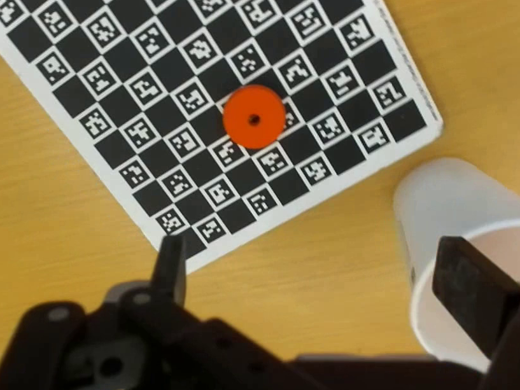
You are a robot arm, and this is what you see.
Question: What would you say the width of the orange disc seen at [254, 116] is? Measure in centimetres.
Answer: around 3.6 centimetres

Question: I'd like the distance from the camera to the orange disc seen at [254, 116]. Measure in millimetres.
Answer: around 279 millimetres

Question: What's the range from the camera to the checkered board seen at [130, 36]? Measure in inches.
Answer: around 10.6 inches

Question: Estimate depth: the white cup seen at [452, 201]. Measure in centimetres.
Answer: around 23.0 centimetres

